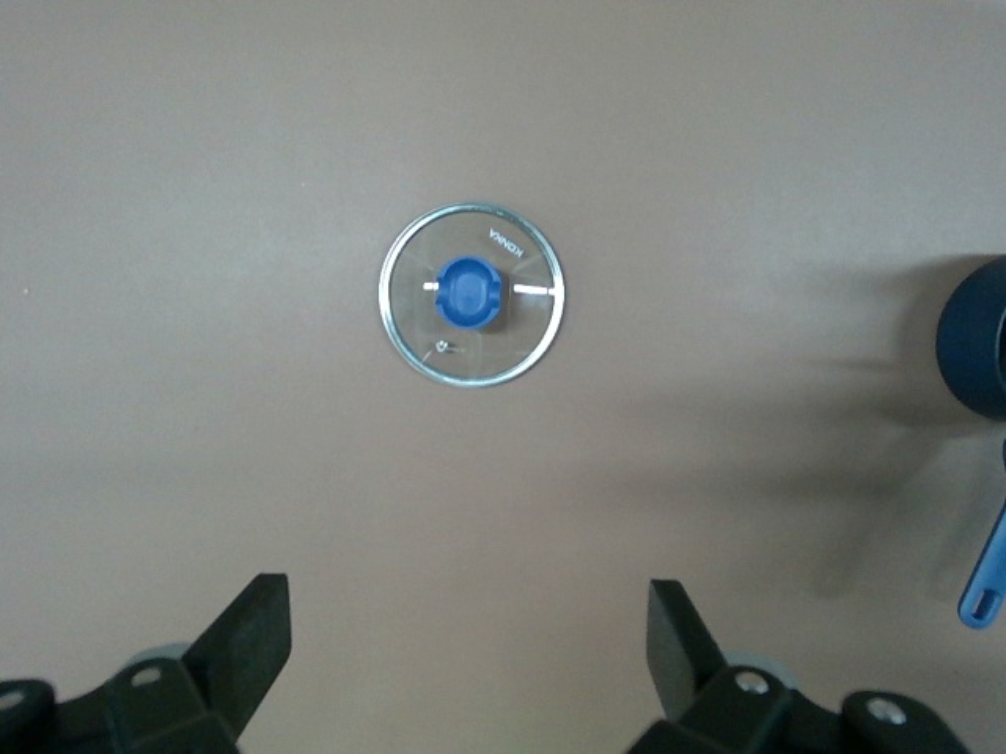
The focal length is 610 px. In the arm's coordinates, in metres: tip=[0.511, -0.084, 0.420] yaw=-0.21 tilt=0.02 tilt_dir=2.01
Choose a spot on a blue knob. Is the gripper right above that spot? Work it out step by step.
Blue knob: at (469, 283)
Where the gripper would land: (502, 415)
Error right in the picture ≈ -0.025 m
Error up in the picture ≈ 0.121 m
Picture right, in the arm's axes = (cos(yaw), sin(yaw)) = (cos(-0.21), sin(-0.21)) = (0.978, -0.208)
Picture up, in the arm's axes = (-sin(yaw), cos(yaw)) = (0.208, 0.978)
Move = error right · picture right + error up · picture up = -0.025 · (0.978, -0.208) + 0.121 · (0.208, 0.978) = (0.001, 0.124) m
New position = tip + move = (0.511, -0.084) + (0.001, 0.124) = (0.512, 0.040) m
Distance to move = √(0.001² + 0.124²) = 0.124 m
Lined up (within 0.02 m)? 0.124 ≥ 0.02, so no
